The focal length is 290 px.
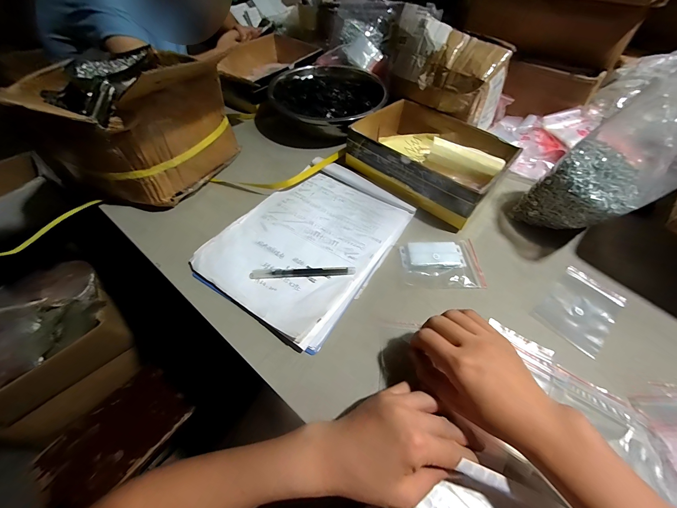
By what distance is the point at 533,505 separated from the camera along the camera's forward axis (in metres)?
0.260

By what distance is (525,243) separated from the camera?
445 mm

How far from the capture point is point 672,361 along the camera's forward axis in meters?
0.349

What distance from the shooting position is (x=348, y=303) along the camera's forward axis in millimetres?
384

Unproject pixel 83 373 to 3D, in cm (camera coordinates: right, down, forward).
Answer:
(-56.1, 26.5, 63.7)

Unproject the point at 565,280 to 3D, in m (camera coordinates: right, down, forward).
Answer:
(0.324, 0.037, 0.411)

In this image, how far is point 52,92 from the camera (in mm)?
460

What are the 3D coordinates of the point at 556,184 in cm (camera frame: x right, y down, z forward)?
(31.6, -10.0, 41.9)

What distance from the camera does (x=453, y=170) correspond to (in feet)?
1.487

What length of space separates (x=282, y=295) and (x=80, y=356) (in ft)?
1.771

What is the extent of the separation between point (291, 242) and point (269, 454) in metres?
0.263

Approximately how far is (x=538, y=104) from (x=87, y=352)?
1.076 meters

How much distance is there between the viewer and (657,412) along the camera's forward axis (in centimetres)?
31.2

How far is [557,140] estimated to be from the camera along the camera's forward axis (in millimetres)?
551

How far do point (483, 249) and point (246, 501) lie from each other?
0.415m

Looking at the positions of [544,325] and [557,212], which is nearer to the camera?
[544,325]

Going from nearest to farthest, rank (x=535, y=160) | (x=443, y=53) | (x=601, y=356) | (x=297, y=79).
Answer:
(x=601, y=356)
(x=443, y=53)
(x=535, y=160)
(x=297, y=79)

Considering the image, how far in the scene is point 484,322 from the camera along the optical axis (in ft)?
0.964

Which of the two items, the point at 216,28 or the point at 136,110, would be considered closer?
the point at 136,110

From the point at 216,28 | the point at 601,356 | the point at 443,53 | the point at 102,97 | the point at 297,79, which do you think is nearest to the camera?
the point at 601,356

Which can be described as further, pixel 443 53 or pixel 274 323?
pixel 443 53

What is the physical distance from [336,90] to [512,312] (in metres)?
0.516

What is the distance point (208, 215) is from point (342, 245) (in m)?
0.254
